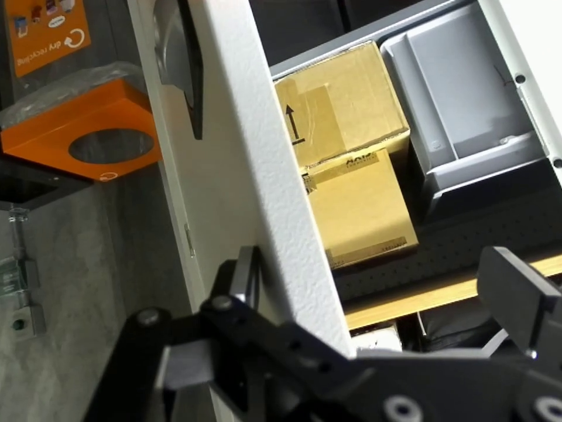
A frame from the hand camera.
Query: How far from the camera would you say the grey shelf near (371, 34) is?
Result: Somewhere near 75.5 centimeters.
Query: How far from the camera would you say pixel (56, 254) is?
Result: Somewhere near 118.4 centimeters.
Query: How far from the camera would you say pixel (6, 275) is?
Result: Somewhere near 116.1 centimeters.
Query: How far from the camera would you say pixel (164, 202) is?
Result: Somewhere near 114.0 centimeters.
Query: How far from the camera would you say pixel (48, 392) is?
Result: Somewhere near 112.7 centimeters.
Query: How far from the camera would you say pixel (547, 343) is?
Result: Somewhere near 9.0 centimeters.
